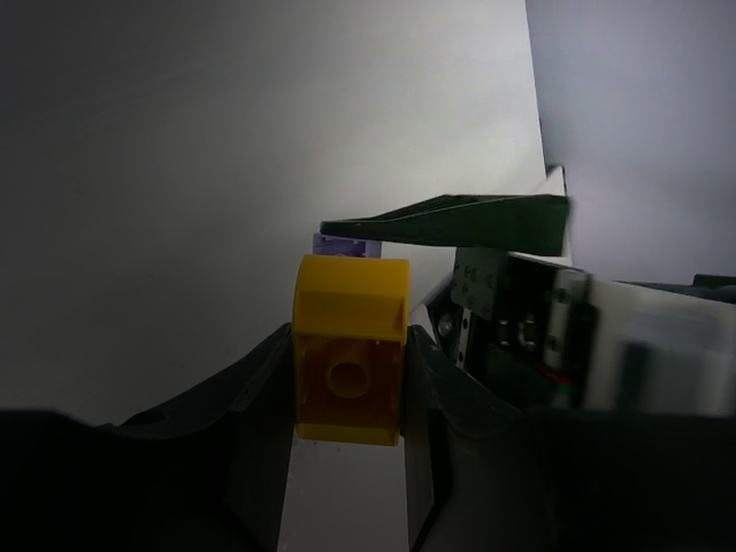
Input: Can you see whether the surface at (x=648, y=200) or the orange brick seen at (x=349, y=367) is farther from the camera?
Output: surface at (x=648, y=200)
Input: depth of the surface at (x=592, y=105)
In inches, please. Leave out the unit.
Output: 25.4
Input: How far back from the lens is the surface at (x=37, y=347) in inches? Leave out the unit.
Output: 10.5
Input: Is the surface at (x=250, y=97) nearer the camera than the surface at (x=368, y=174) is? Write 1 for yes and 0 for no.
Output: 1
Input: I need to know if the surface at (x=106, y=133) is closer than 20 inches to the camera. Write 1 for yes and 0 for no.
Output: 1
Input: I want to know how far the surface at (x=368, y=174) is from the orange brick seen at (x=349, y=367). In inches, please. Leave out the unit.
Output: 13.1
